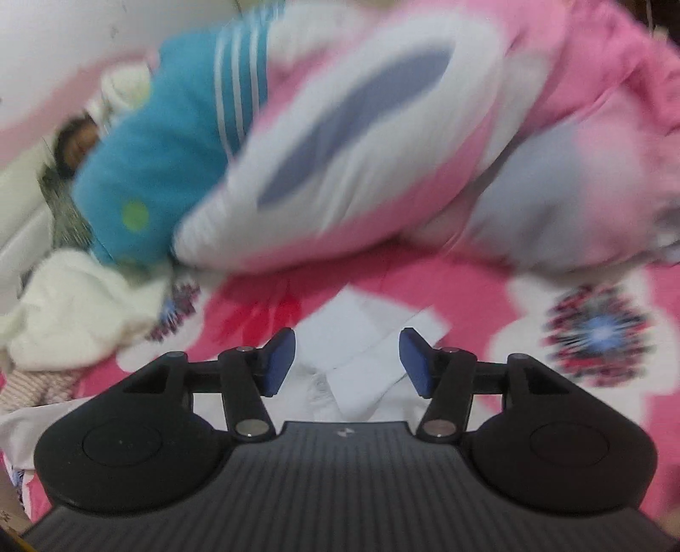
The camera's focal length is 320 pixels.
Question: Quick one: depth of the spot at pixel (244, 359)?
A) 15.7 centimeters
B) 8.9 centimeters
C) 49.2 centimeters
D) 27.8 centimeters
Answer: B

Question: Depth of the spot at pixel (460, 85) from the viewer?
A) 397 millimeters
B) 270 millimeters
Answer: B

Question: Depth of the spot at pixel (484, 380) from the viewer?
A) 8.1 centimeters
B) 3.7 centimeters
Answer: A

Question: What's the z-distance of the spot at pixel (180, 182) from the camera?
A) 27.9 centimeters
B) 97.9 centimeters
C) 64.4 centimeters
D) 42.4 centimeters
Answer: D

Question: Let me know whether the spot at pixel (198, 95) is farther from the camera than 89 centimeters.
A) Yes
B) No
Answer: B

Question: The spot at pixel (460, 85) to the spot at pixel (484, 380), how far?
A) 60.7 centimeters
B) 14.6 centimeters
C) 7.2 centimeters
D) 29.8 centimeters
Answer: D

